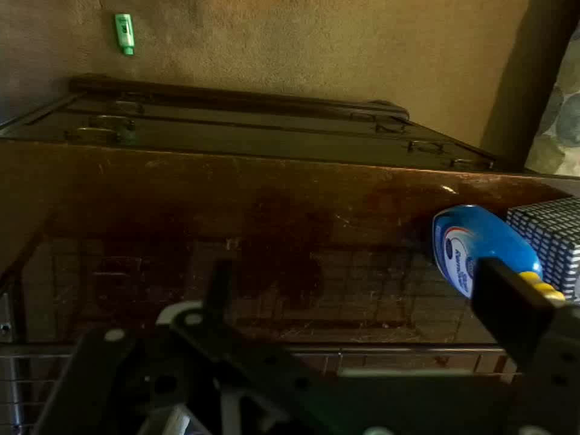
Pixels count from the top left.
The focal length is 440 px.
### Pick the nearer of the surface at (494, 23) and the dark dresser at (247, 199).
I'd say the dark dresser at (247, 199).

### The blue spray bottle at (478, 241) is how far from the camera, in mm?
Maybe 536 mm.

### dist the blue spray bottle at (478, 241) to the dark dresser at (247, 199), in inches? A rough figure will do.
Best guess: 11 in.

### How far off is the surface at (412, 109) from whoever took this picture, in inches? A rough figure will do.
It's roughly 51 in from the lens.

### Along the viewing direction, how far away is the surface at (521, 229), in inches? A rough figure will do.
The depth is 24 in.

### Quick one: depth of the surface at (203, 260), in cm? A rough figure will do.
60 cm or so.

